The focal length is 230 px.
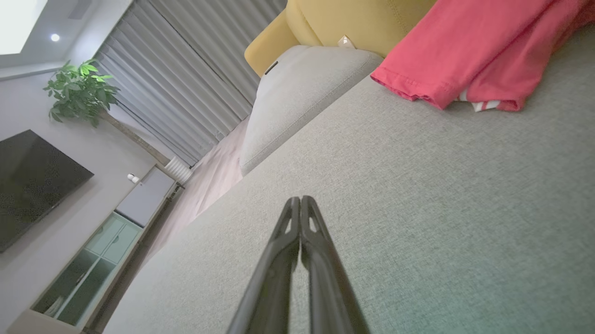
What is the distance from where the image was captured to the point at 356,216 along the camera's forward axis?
0.201 meters

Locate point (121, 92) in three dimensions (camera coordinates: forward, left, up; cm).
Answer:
(350.9, 276.6, 146.4)

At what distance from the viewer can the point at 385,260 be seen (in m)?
0.163

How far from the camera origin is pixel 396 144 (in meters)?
0.225

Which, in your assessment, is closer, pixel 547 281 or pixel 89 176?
pixel 547 281

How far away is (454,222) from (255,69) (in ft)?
9.955

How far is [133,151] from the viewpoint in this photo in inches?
128.49

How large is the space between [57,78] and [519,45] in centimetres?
398.5

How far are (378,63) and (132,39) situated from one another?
13.194 ft

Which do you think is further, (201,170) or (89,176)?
(201,170)

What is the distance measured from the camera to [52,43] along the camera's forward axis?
2.727 meters

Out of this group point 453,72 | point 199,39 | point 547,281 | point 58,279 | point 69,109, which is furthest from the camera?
point 199,39

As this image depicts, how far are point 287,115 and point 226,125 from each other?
11.622 ft

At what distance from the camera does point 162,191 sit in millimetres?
2839

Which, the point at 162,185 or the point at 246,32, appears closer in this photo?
the point at 162,185

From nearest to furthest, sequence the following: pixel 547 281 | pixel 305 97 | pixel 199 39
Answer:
pixel 547 281 → pixel 305 97 → pixel 199 39

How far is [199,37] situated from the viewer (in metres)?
3.223

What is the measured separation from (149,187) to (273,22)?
2.376 metres

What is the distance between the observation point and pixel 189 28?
3151 millimetres

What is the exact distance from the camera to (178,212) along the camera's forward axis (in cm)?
248.6

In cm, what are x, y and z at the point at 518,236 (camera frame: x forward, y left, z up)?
(12.4, -12.5, -2.9)

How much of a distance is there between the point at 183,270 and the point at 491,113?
1.423ft

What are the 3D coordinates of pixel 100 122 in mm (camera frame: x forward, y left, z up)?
(3048, 2704, 868)
